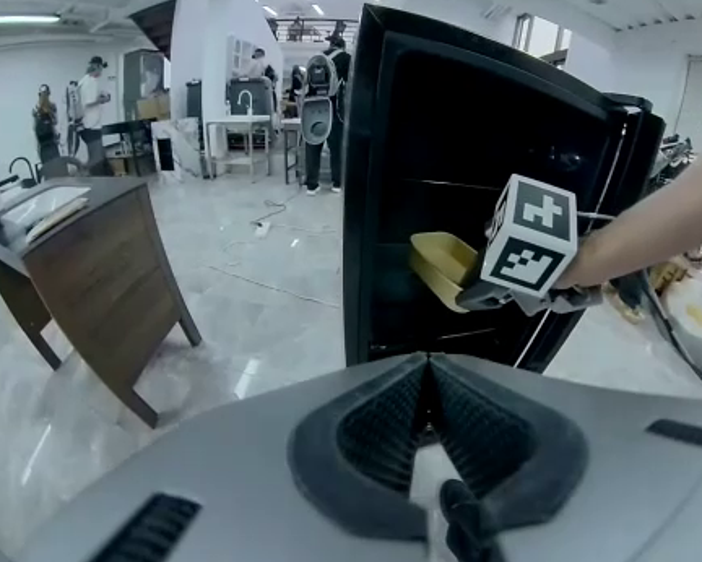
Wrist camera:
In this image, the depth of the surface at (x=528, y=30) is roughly 9.1 ft.
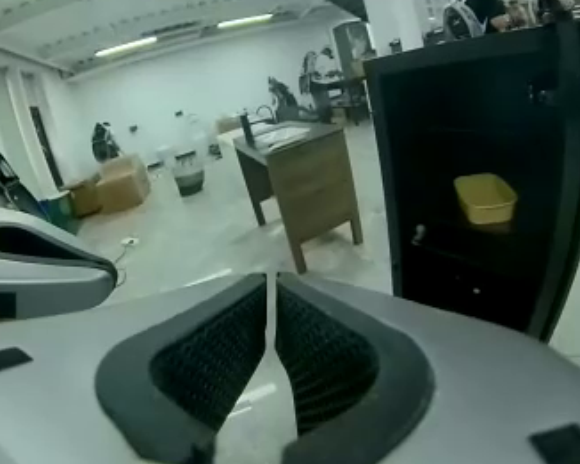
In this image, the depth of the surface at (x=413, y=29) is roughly 9.6 ft.
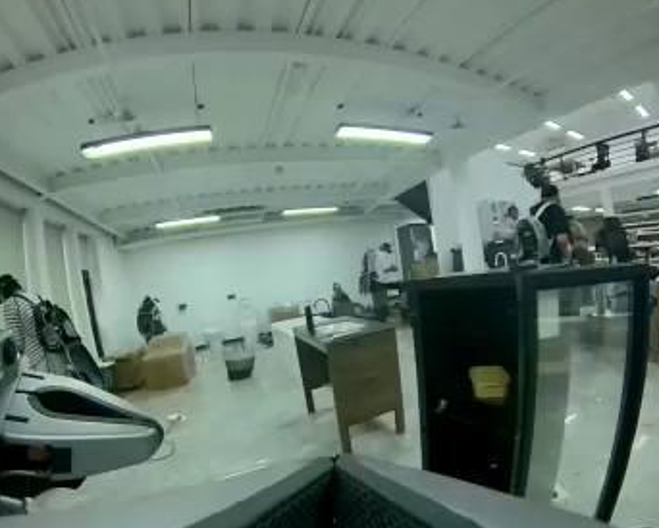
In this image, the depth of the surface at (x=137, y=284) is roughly 17.2 ft.
